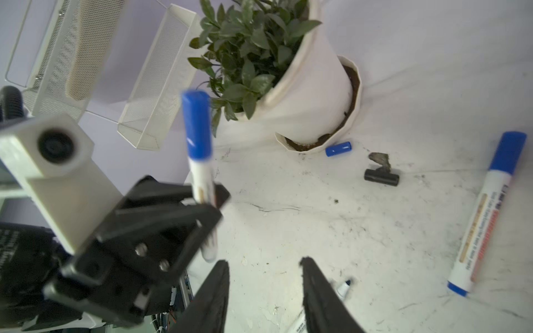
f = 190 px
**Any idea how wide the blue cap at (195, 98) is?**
1.3 cm

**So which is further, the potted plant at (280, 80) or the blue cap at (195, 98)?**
the potted plant

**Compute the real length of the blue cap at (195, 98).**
3.4 cm

